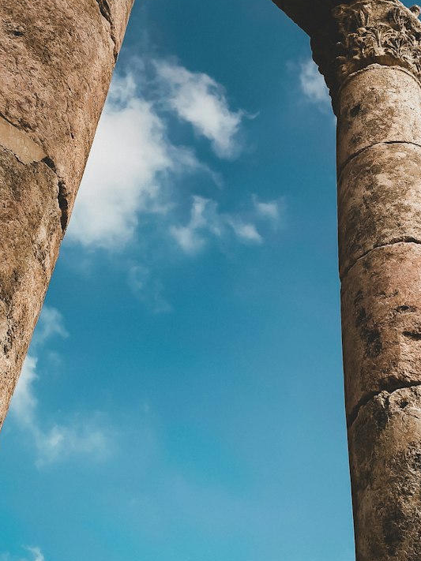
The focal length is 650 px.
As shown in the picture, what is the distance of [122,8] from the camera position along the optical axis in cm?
347

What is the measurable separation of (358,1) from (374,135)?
2.61 meters

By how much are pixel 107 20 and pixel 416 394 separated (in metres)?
2.69

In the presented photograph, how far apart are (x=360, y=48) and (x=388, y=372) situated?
4.30 meters

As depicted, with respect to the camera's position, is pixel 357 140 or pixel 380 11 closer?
pixel 357 140

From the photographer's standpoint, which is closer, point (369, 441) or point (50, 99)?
point (50, 99)

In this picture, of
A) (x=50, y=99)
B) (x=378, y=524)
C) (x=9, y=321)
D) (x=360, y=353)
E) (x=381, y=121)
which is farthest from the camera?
(x=381, y=121)

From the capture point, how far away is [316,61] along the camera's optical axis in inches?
307

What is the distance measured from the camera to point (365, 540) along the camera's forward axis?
3622mm

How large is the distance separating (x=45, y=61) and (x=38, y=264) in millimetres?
889

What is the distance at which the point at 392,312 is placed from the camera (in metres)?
4.30

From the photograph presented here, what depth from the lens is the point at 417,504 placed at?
3.43 m

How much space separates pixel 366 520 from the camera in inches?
145

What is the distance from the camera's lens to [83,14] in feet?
9.93

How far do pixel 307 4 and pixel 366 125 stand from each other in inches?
126

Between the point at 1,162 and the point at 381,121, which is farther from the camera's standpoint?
the point at 381,121

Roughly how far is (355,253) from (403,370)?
4.20 feet

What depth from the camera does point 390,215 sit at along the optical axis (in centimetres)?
496

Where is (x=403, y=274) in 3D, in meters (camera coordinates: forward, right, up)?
(4.49, 1.34, 0.04)

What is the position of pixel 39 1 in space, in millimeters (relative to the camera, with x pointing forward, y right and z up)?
(2838, -745, 1223)

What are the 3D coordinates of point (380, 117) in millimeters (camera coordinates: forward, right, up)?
(5947, 1581, 1514)

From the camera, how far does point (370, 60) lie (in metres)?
6.79

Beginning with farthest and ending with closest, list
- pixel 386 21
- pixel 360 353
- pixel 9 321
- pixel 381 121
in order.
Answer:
pixel 386 21 > pixel 381 121 > pixel 360 353 > pixel 9 321
